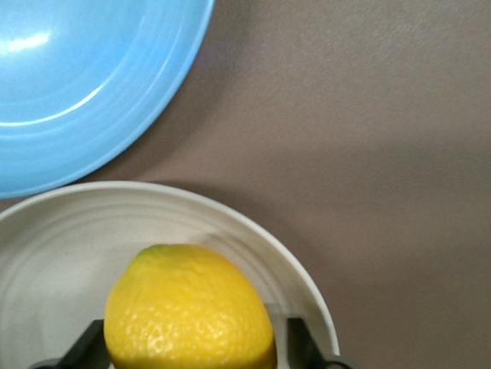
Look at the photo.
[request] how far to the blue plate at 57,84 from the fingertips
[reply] Distance from the claw tips to the blue plate at 57,84 is estimated at 12.9cm.
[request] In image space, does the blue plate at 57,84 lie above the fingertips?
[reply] Yes.
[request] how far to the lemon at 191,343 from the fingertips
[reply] Distance from the claw tips to the lemon at 191,343 is estimated at 5.4cm.
